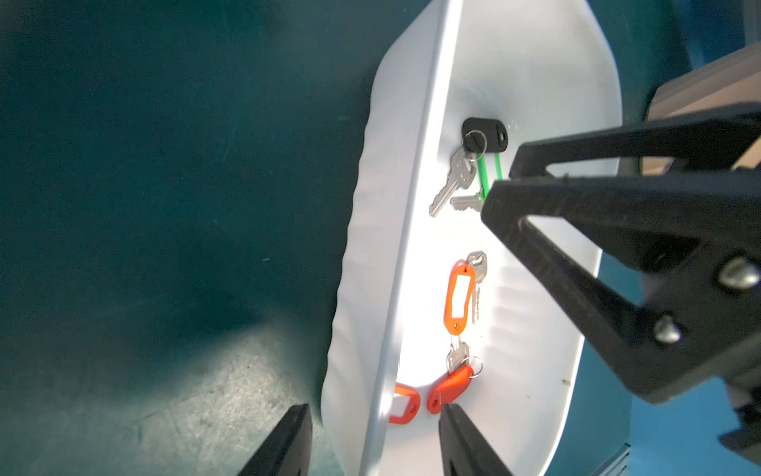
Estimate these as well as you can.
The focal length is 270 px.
How far apart sideways are the gripper tips and the white storage box at (x=536, y=82), and in what direction, in cm?
About 8.8 centimeters to the right, I think.
How far ahead of your fingertips is the white storage box at (x=536, y=82), counting only the way the gripper faces, in cm?
That'd be 10.9 centimeters.
My camera shows the white storage box at (x=536, y=82); should I move up or down in this frame to point straight at it?
Camera frame says up.
